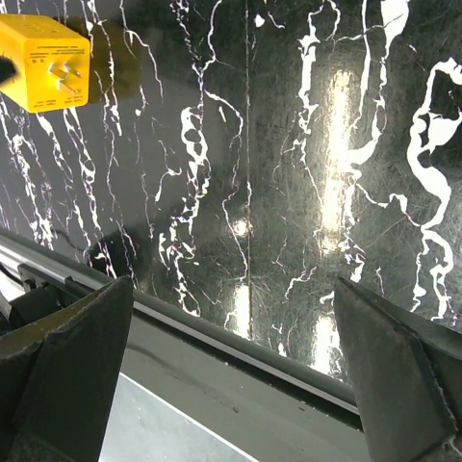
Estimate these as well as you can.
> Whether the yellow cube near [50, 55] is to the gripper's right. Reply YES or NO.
NO
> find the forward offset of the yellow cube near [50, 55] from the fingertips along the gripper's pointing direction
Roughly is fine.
22 centimeters
